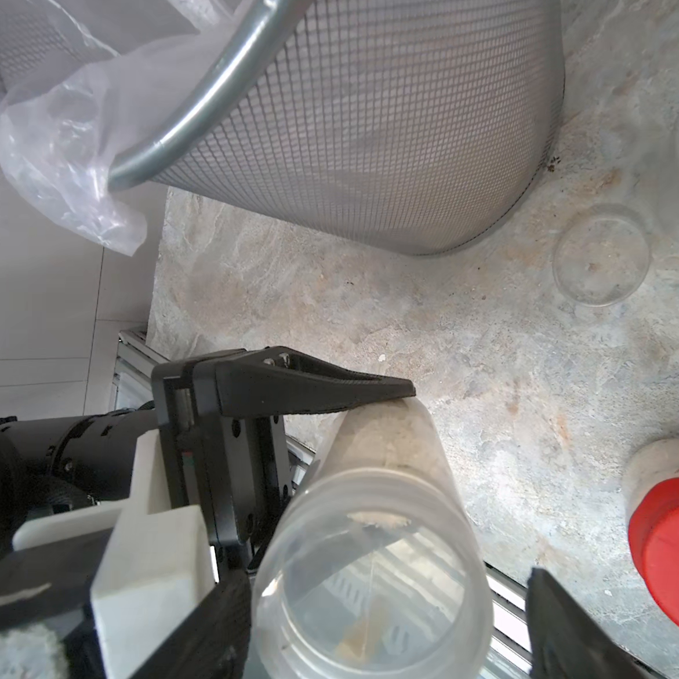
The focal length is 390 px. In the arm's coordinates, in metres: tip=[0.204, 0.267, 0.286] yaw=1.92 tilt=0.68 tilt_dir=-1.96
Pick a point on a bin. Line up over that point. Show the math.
Bin: pixel (355, 146)
Going straight down, the gripper lands at: (384, 587)
Error right in the picture ≈ -0.052 m
Error up in the picture ≈ 0.137 m
Picture right, in the arm's axes = (cos(yaw), sin(yaw)) = (cos(1.92), sin(1.92)) = (-0.342, 0.940)
Picture up, in the arm's axes = (-sin(yaw), cos(yaw)) = (-0.940, -0.342)
Move = error right × picture right + error up × picture up = -0.052 × (-0.342, 0.940) + 0.137 × (-0.940, -0.342) = (-0.111, -0.096) m
Goal = tip + move = (0.204, 0.267) + (-0.111, -0.096) = (0.093, 0.171) m
Length of the move = √((-0.111)² + (-0.096)²) = 0.147 m
Lined up to begin with (within 0.02 m)? 0.147 ≥ 0.02, so no
